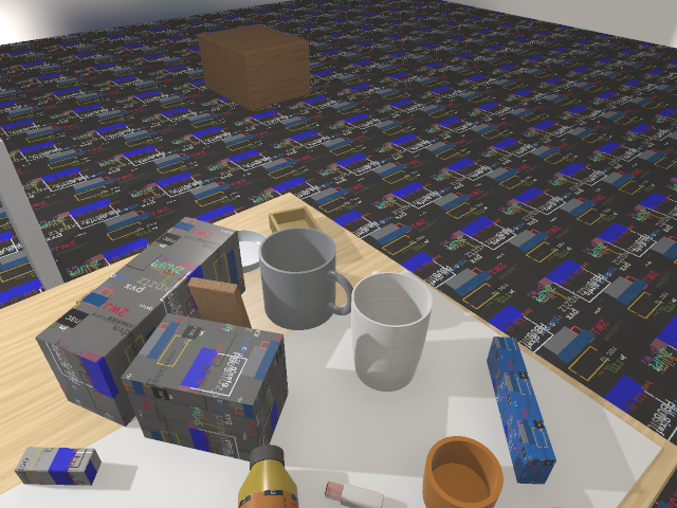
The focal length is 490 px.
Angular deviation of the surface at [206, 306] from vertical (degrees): 13°
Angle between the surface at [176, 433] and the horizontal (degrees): 90°
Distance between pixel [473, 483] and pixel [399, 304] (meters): 0.187 m
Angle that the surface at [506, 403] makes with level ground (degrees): 89°
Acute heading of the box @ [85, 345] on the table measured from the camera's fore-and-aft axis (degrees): 23°
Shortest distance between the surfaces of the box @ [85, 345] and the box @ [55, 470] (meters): 0.038 m
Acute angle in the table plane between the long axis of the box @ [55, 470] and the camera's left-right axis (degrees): 1°
